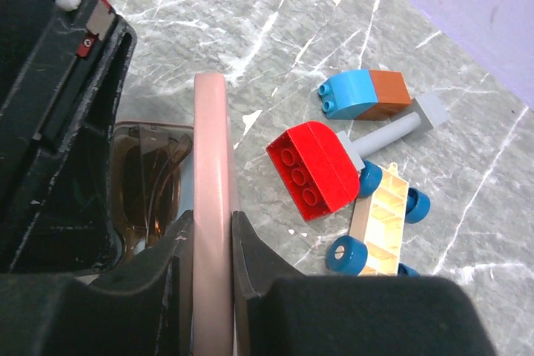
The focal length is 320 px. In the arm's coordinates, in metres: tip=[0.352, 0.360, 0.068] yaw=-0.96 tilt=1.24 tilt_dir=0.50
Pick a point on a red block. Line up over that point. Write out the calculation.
Red block: pixel (314, 166)
Spot straight below the gripper: (213, 216)
Offset right in the image ≈ 0.080 m
Offset up in the image ≈ 0.048 m
Image right, in the arm's axes = (cos(yaw), sin(yaw)) = (cos(-0.96), sin(-0.96)) = (0.574, -0.819)
Image up, in the arm's axes = (-sin(yaw), cos(yaw)) = (0.819, 0.574)
Move = offset right · image right + offset up · image up = 0.080 · (0.574, -0.819) + 0.048 · (0.819, 0.574) = (0.085, -0.038) m
New position = tip + move = (0.352, 0.360) + (0.085, -0.038) = (0.437, 0.322) m
Distance to move = √(0.085² + (-0.038)²) = 0.093 m
Lined up to begin with (within 0.02 m)? 0.093 ≥ 0.02, so no
